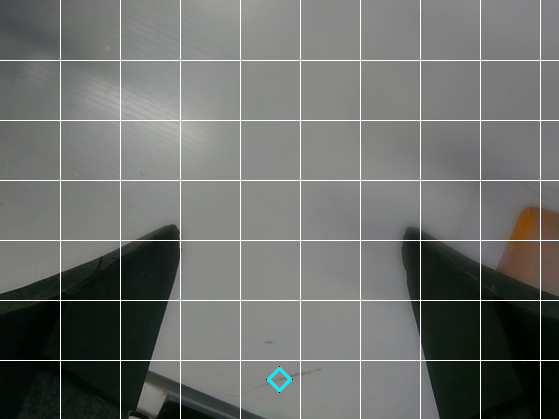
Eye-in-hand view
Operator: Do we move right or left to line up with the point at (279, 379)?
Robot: Left, no doubt.
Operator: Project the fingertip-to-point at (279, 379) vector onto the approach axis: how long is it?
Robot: Still 1.8 cm.
